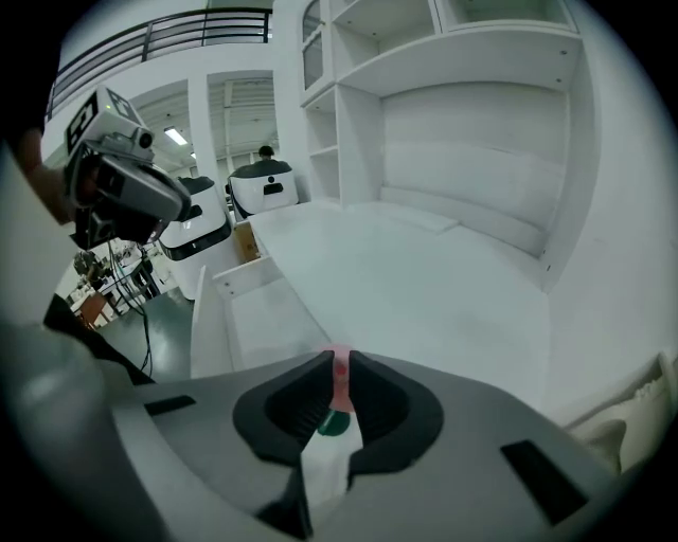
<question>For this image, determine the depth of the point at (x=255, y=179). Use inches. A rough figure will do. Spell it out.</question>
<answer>forty-one inches</answer>
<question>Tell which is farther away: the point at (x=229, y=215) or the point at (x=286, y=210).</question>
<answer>the point at (x=229, y=215)</answer>
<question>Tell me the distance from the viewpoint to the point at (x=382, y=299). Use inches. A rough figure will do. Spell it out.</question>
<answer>nine inches</answer>
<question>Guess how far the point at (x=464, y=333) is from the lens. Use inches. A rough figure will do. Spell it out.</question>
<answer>six inches</answer>
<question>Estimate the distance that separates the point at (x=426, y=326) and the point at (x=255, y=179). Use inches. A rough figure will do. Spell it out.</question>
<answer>fifty-five inches</answer>
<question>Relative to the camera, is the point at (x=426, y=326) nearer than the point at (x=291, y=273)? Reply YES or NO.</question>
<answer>YES</answer>
